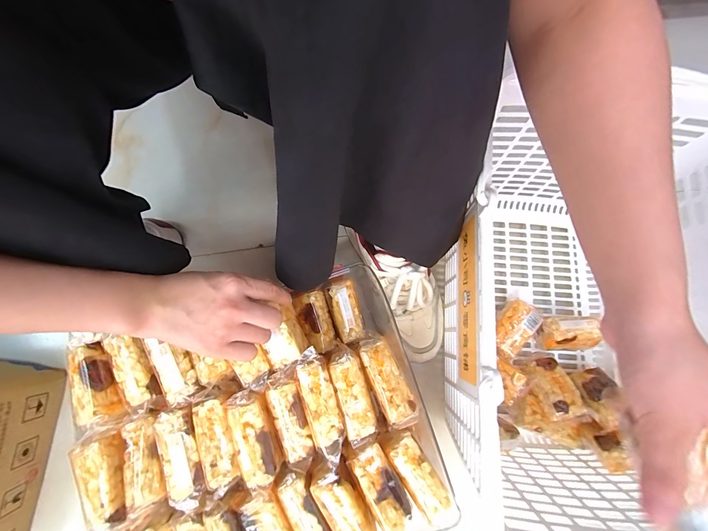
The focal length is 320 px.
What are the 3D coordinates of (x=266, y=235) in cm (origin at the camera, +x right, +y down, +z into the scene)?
(-14.3, -4.9, 51.5)

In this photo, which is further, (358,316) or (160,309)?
(358,316)

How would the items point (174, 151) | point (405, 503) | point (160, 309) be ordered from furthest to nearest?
point (174, 151) → point (405, 503) → point (160, 309)

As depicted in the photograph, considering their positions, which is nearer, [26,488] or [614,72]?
[614,72]

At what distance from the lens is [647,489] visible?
190 mm

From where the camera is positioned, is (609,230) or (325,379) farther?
(325,379)

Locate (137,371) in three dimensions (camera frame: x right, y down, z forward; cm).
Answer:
(-21.7, 10.6, 31.7)

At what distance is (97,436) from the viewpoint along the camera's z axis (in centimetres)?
29.8

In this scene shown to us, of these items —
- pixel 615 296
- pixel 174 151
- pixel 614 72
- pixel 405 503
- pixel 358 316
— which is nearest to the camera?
pixel 614 72

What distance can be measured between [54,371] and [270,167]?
1.410 feet

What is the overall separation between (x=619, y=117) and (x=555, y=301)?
1.199 ft

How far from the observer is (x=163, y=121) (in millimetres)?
528

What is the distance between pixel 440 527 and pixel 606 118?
0.36 metres

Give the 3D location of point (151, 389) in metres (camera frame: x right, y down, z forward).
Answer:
(-0.203, 0.125, 0.317)

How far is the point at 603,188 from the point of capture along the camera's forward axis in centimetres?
20.4

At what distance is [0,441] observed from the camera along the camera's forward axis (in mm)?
370

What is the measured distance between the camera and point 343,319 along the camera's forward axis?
38.3 centimetres

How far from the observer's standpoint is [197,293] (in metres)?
0.27

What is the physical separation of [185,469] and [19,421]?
26.9 cm

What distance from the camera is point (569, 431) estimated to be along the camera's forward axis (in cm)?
41.5

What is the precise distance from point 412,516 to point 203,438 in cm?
21.4

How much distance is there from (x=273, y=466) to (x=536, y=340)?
1.284ft

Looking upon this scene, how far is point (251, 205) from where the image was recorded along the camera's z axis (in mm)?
523
